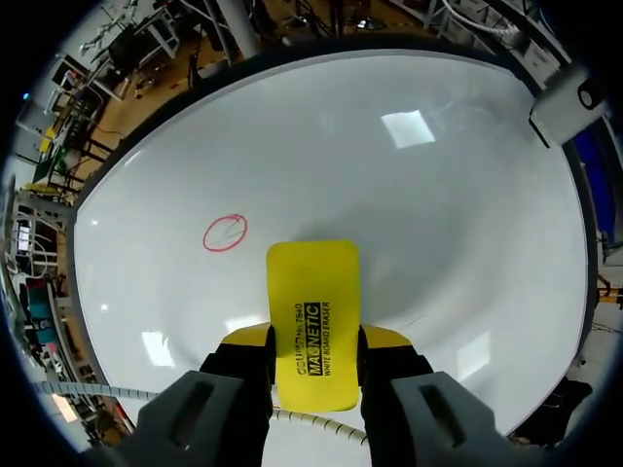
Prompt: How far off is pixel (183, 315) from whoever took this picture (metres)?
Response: Approximately 0.140 metres.

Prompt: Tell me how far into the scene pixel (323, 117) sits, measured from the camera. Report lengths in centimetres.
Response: Approximately 14.3 centimetres.

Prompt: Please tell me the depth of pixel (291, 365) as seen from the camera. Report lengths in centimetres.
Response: Approximately 8.9 centimetres.

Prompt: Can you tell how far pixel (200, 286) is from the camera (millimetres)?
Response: Approximately 141 millimetres.

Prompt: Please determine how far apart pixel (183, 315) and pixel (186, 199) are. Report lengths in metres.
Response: Approximately 0.100 metres.

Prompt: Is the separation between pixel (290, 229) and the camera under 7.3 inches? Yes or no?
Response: Yes.

